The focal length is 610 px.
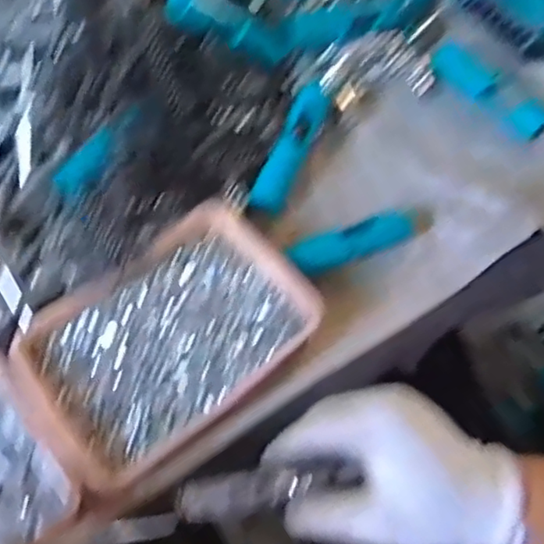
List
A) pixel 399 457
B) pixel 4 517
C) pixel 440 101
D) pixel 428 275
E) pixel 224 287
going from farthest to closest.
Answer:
pixel 440 101
pixel 428 275
pixel 224 287
pixel 4 517
pixel 399 457

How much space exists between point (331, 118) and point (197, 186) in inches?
5.84

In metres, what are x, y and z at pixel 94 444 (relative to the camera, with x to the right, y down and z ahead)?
(-0.123, 0.120, 0.409)

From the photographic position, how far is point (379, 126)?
583mm

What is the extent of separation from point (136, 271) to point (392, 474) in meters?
0.216

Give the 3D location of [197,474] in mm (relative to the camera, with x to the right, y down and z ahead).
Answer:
(-51, 137, 408)

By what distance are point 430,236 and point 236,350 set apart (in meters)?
0.202

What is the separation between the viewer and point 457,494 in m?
0.343

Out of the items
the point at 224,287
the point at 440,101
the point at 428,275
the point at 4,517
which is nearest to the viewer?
the point at 4,517

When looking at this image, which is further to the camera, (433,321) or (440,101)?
(440,101)

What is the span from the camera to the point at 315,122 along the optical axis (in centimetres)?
55.0

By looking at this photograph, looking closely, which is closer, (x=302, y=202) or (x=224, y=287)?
(x=224, y=287)

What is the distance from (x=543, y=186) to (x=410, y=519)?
33.8cm

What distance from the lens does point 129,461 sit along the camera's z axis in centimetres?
40.7

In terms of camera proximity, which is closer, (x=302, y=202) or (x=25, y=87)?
(x=25, y=87)

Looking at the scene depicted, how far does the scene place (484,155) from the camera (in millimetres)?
568

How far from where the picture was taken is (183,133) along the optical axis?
51.4cm

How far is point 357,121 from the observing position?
58.3 centimetres

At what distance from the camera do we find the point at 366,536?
33.1 centimetres

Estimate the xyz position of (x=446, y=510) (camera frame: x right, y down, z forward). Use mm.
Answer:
(93, 129, 339)

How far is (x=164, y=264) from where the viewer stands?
0.477 m

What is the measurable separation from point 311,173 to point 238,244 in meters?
0.119

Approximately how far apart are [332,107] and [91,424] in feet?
1.166
